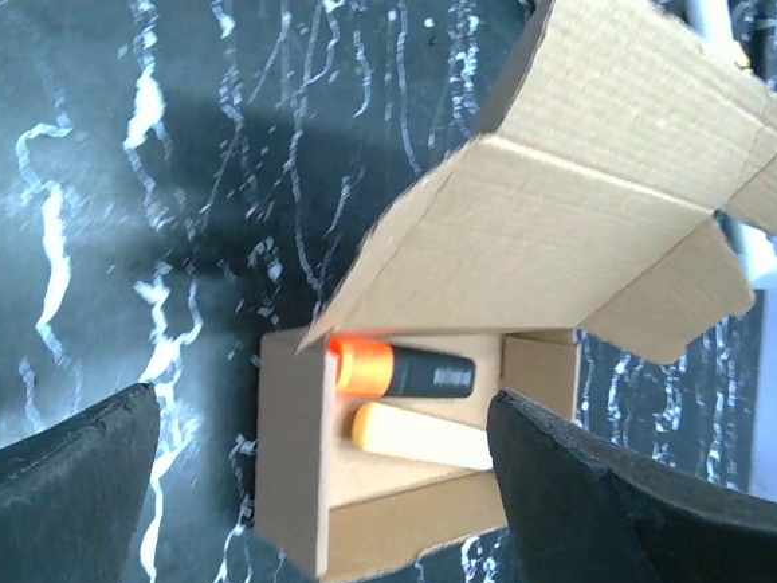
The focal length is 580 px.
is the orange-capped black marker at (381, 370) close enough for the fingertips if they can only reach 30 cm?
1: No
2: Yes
2: Yes
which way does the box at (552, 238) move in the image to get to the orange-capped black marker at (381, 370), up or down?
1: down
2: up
1: down
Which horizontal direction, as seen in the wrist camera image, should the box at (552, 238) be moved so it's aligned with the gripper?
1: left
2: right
1: left
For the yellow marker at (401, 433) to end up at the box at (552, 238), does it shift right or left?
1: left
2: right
2: right
